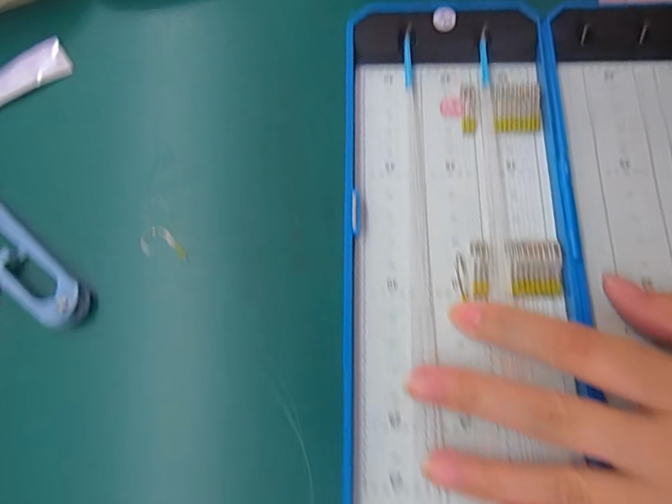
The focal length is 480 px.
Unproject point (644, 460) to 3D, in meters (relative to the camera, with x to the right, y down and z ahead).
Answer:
(0.092, 0.062, 0.139)

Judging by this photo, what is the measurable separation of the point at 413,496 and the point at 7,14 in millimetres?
297

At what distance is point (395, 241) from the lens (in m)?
0.19

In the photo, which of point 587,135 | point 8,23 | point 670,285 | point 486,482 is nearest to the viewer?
point 486,482

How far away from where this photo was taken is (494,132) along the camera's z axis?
0.20 m

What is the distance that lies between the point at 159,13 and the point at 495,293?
236mm

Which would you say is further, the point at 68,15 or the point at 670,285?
the point at 68,15

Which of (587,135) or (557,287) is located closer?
(557,287)

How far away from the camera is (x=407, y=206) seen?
19.8cm

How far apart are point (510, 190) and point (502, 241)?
2.4 centimetres

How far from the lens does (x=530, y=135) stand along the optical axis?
7.97 inches

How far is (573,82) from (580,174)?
0.150 feet

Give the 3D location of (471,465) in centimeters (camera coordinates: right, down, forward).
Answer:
(4.5, 7.0, 15.6)

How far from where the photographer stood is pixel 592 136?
20.4 centimetres

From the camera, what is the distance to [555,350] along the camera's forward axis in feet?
0.52

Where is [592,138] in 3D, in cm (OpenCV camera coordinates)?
(11.1, -4.9, 20.3)

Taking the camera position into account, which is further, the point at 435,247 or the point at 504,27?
the point at 504,27

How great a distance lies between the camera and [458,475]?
155 millimetres

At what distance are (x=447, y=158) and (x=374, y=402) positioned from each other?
10.5 cm

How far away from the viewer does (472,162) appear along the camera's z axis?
0.662 ft

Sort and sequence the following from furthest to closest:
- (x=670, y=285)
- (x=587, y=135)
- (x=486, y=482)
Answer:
(x=587, y=135), (x=670, y=285), (x=486, y=482)

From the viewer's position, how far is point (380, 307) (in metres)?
0.18
